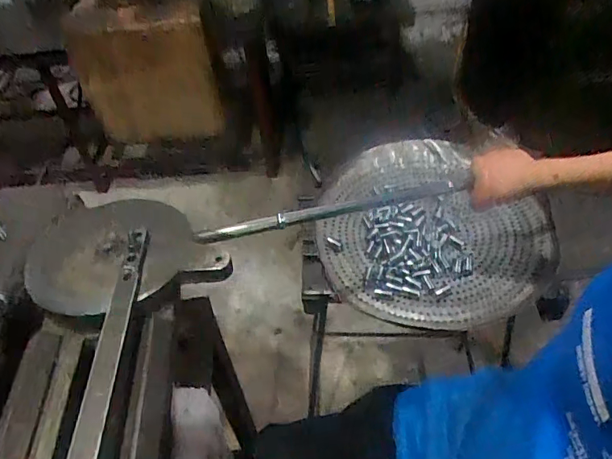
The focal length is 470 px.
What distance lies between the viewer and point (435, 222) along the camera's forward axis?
2.680 feet

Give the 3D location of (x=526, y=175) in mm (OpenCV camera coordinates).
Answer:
(272, -67, 576)

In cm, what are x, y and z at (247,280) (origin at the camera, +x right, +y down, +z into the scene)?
(-21.6, 18.9, 172.9)

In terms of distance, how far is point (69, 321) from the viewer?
49.1 centimetres

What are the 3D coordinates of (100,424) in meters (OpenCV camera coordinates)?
(-0.176, 0.167, 0.399)

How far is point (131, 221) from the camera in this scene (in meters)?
0.570

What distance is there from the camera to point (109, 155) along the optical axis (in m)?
1.903

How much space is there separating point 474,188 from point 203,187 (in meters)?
1.612

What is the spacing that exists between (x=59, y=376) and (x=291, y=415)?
1.037 m

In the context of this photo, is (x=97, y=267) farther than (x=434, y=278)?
No

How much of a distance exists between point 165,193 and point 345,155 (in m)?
0.849

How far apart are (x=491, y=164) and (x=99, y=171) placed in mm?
1829

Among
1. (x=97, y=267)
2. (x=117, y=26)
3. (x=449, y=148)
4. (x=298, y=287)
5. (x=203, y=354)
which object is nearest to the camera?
(x=97, y=267)

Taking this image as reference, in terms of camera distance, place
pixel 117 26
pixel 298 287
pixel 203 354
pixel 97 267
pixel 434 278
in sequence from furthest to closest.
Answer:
pixel 298 287, pixel 117 26, pixel 434 278, pixel 203 354, pixel 97 267

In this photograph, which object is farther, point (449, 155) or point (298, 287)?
point (298, 287)

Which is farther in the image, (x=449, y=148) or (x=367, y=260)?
(x=449, y=148)

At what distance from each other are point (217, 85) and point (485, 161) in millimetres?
966

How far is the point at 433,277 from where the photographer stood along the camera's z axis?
0.733 metres

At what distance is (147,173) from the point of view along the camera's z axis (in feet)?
6.654

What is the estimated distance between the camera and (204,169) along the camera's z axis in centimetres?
200.0

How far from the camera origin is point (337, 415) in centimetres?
69.9

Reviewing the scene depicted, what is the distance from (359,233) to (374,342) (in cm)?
70.6

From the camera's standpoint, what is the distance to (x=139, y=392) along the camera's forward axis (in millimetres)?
429
